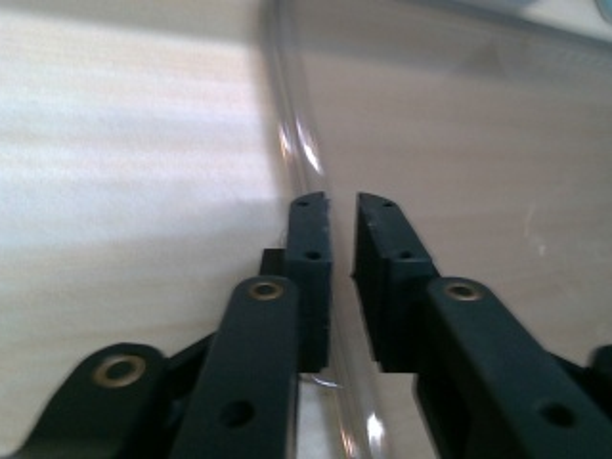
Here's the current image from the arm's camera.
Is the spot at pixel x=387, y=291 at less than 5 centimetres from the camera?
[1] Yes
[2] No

2

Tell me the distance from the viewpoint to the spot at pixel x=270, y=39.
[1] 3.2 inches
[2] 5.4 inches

2

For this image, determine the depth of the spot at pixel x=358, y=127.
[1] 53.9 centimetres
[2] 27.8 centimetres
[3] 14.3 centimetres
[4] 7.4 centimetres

3

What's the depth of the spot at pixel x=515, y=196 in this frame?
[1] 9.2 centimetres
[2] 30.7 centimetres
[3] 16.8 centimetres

3

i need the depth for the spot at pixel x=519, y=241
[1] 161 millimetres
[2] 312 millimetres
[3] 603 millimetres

1

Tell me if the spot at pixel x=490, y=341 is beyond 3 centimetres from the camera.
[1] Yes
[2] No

1

